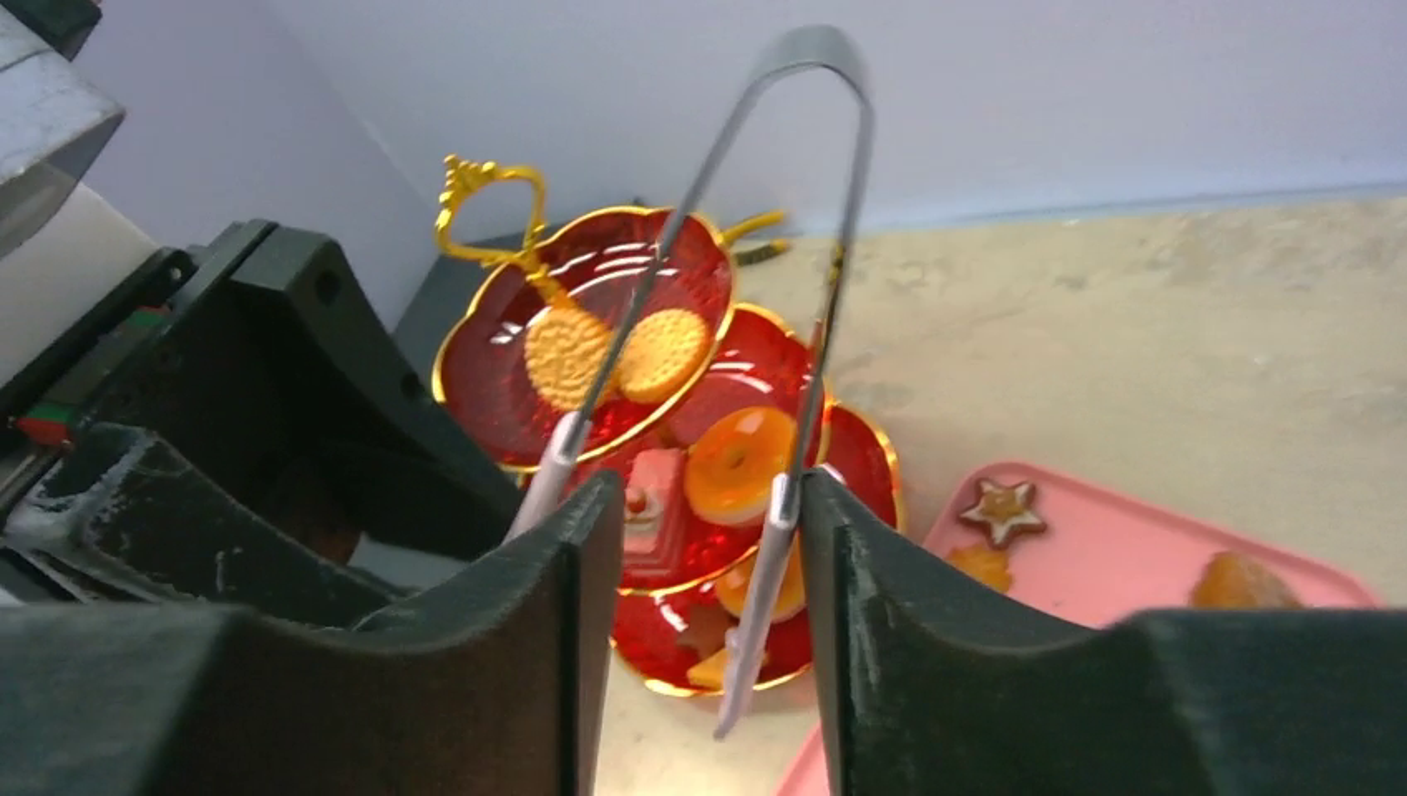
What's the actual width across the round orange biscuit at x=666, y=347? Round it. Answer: 5 centimeters
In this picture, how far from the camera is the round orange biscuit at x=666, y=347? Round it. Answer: 32 centimeters
